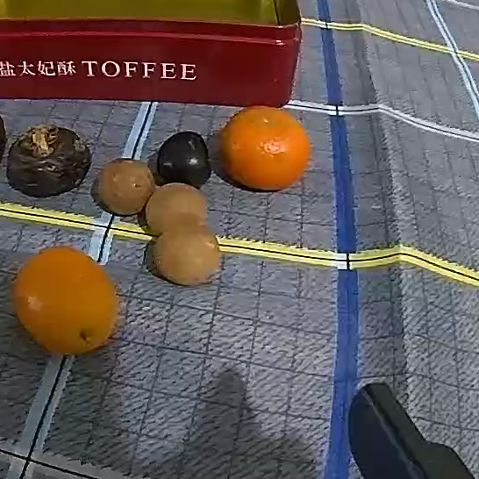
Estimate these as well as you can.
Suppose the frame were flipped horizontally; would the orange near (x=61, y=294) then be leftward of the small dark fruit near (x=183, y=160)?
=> no
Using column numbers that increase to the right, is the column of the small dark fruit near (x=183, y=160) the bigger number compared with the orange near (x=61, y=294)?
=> yes
